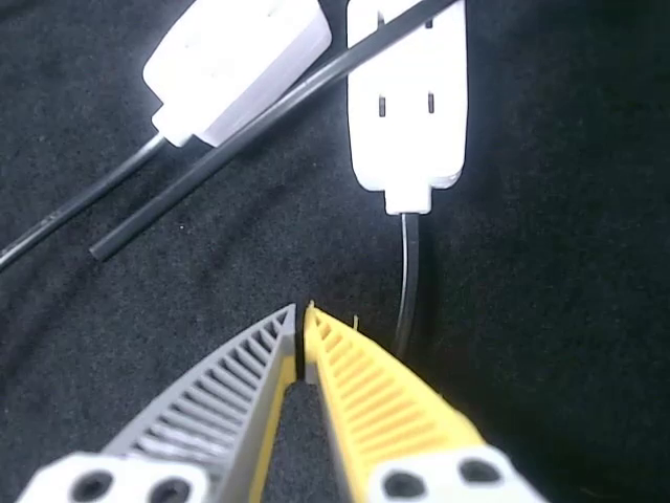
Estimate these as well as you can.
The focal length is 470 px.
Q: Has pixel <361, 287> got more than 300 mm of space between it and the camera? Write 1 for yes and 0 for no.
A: 0
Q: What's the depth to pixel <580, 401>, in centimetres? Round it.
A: 12 cm
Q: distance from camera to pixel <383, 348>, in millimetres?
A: 132 mm
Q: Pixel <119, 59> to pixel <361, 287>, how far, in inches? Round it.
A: 4 in
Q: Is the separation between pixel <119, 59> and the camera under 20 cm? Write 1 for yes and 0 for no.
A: 1
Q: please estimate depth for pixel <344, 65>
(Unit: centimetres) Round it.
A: 11 cm
